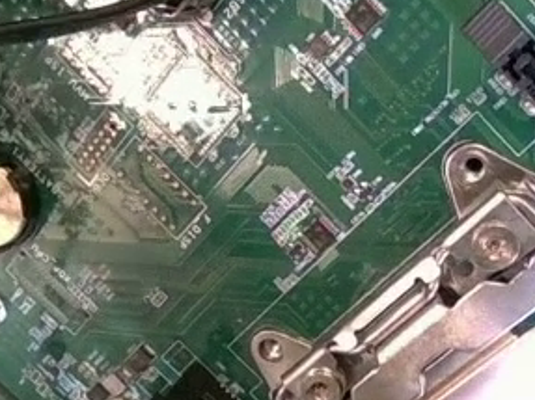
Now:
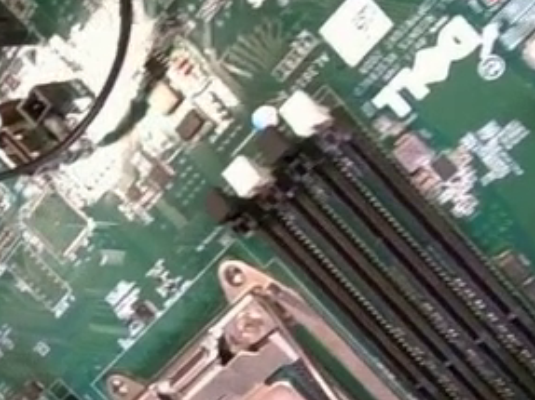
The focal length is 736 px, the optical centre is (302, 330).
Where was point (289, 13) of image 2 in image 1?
out of view
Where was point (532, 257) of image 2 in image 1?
out of view
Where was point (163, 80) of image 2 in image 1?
out of view
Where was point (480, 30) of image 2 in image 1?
out of view
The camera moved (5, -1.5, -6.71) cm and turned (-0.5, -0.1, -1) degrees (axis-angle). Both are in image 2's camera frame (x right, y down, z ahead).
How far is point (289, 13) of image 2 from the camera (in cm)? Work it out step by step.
Same point in image 1: out of view, so can't triangulate
Depth by eye ≈ 17.1 cm
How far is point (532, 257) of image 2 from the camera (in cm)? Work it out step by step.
Same point in image 1: out of view, so can't triangulate
Depth by eye ≈ 17.8 cm
